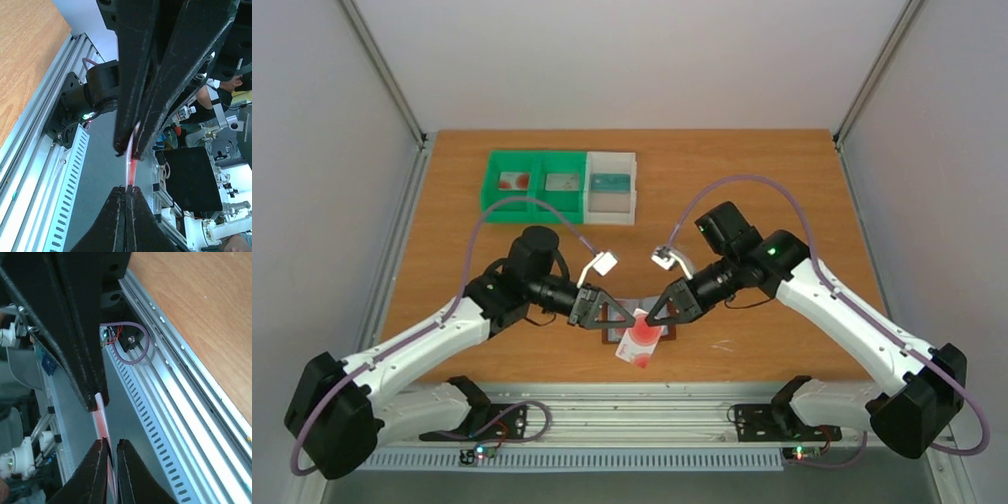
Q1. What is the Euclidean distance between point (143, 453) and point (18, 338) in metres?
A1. about 1.160 metres

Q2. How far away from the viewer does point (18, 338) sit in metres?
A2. about 1.239 metres

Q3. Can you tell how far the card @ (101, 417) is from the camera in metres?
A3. about 0.101 metres

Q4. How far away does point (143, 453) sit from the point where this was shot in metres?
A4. about 0.406 metres

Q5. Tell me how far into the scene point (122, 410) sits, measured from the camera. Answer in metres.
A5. about 0.458 metres

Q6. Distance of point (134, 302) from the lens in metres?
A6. about 0.435 metres

